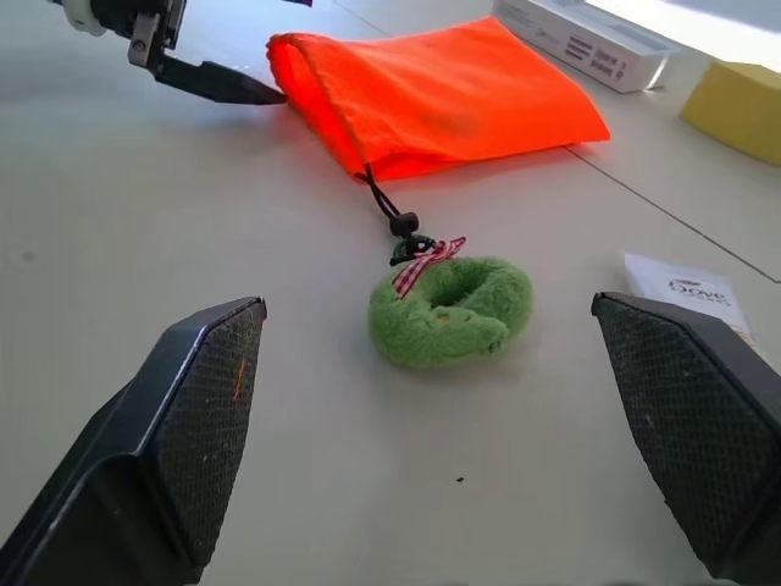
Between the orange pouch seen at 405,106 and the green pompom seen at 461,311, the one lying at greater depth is the orange pouch.
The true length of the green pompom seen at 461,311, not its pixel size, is 6.4 centimeters.
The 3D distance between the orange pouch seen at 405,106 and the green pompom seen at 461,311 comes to 15.5 centimeters.
